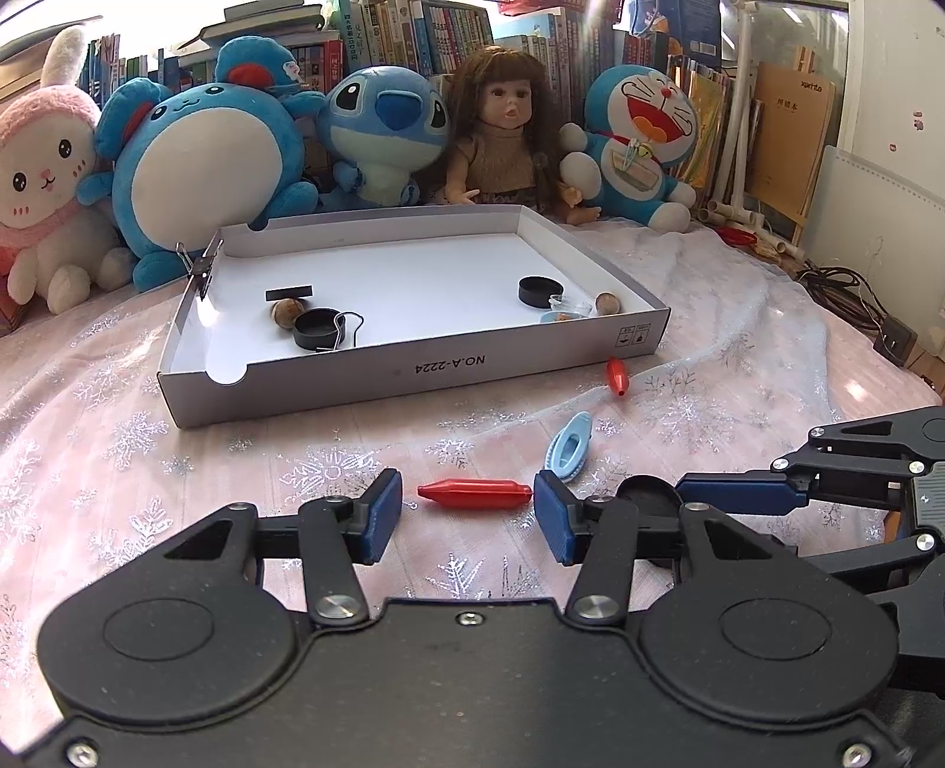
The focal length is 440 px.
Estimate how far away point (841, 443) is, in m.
0.13
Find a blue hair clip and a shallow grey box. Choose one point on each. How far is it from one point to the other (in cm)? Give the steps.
Blue hair clip: pixel (568, 445), depth ≈ 19.6 cm
Shallow grey box: pixel (413, 368), depth ≈ 21.6 cm
Offset in the image plane ≈ 8.1 cm
Depth offset = 21.6 - 19.6 = 2.0 cm
Total distance = √(offset in the image plane² + depth offset²) = √(8.1² + 2.0²) = 8.3 cm
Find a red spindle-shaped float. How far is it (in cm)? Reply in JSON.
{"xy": [472, 493], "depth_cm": 16.6}
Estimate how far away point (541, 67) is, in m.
0.40
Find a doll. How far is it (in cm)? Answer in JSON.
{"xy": [507, 130], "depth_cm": 45.0}
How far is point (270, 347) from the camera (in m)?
0.25
